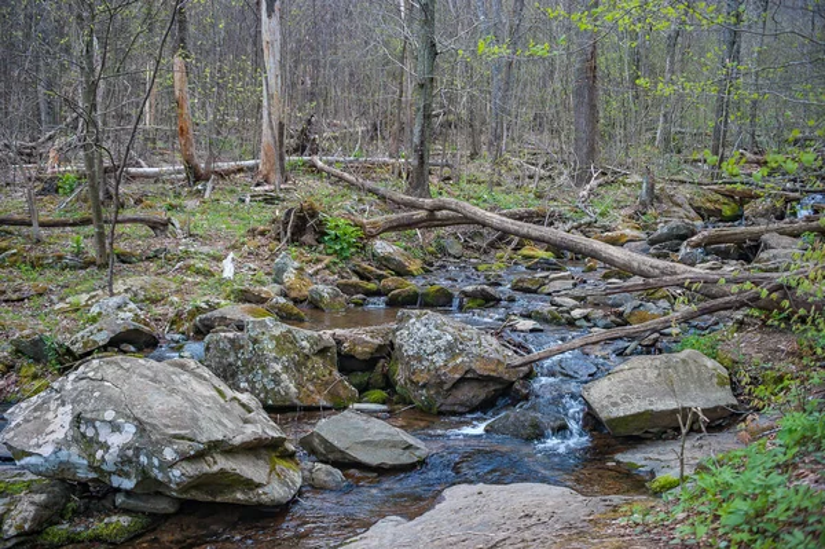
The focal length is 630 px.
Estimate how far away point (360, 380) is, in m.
7.145
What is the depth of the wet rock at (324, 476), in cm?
500.0
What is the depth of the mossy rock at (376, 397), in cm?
688.3
